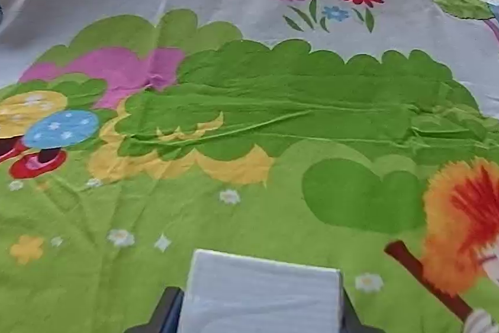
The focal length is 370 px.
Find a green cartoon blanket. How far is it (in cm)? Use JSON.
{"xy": [5, 170], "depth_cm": 18.8}
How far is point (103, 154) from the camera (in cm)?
19.7
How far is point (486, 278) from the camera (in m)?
0.16
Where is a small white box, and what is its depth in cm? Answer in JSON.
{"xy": [255, 317], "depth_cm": 9.3}
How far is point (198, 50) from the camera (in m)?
0.25
